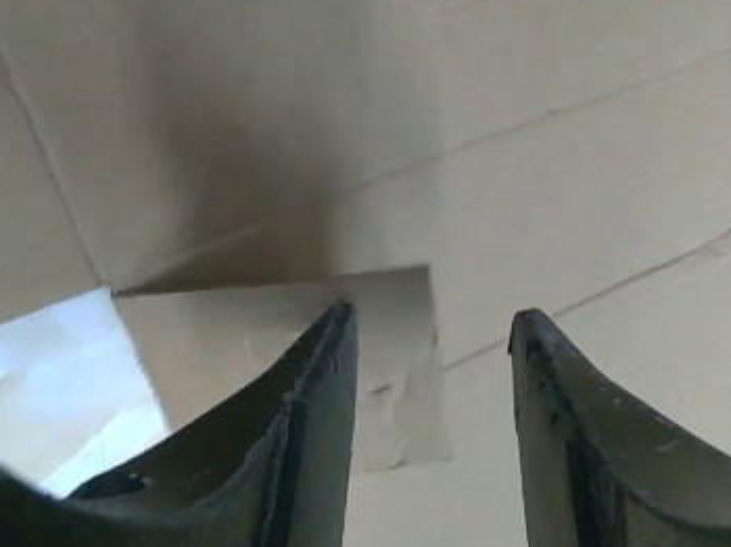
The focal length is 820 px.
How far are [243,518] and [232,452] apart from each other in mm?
20

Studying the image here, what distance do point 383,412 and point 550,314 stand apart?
0.053m

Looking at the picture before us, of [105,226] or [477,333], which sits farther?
[477,333]

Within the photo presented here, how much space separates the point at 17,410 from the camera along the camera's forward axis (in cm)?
15.8

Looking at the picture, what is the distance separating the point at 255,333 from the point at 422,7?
74 millimetres

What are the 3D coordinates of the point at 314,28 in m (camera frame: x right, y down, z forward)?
(-0.009, -0.043, 0.142)

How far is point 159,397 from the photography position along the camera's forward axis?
17.2cm

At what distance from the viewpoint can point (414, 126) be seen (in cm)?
16.2

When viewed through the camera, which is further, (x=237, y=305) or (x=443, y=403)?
(x=443, y=403)

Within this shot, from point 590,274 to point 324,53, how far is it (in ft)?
0.341

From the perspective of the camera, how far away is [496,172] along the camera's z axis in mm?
179

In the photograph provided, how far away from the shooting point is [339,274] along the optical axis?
17.5 cm

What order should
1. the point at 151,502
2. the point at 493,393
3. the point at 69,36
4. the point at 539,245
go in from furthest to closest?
the point at 493,393 → the point at 539,245 → the point at 69,36 → the point at 151,502

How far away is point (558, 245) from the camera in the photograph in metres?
0.202

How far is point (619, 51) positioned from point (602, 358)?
98 mm

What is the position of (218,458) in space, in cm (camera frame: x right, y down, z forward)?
(-1.5, 1.8, 8.5)

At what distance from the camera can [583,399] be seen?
9.9cm

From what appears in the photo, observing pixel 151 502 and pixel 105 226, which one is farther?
pixel 105 226

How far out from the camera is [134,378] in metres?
0.166

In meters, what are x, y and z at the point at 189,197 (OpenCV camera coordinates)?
(-0.031, -0.014, 0.149)

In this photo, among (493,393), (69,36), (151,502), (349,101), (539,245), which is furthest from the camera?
(493,393)

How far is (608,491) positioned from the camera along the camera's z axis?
7.1cm

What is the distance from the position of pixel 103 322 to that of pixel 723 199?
0.167 m
